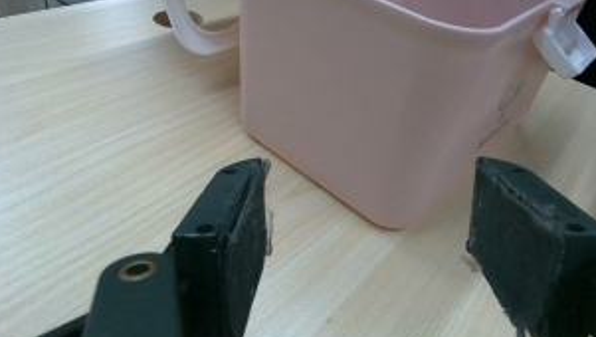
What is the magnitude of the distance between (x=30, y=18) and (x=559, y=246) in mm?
477

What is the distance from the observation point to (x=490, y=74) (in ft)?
0.633

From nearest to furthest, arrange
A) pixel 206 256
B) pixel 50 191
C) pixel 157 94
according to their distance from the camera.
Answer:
pixel 206 256, pixel 50 191, pixel 157 94

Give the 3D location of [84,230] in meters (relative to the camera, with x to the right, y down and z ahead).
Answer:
(-0.111, 0.032, 0.233)

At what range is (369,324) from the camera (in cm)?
20.3

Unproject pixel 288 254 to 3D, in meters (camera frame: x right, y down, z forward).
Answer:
(-0.005, 0.046, 0.231)

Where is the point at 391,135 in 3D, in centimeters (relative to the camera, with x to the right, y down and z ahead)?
(4.6, -1.6, 20.9)

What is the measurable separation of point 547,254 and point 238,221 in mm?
54

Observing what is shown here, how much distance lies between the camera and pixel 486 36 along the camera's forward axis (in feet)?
0.541

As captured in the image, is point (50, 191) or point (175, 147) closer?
point (50, 191)

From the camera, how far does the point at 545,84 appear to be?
0.429 m

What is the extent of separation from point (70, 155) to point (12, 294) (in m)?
0.098

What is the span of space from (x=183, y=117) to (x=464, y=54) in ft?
0.693

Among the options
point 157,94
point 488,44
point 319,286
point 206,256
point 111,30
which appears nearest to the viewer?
point 206,256

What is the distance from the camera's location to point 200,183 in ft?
0.877

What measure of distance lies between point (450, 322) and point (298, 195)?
112 mm

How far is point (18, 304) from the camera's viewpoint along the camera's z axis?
0.655ft

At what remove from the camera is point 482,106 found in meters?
0.215

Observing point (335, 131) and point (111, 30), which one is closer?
point (335, 131)

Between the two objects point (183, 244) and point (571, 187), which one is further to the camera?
point (571, 187)

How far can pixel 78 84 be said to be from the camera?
33.7cm

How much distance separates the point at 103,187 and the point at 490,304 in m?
0.224

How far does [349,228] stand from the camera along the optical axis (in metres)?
0.248
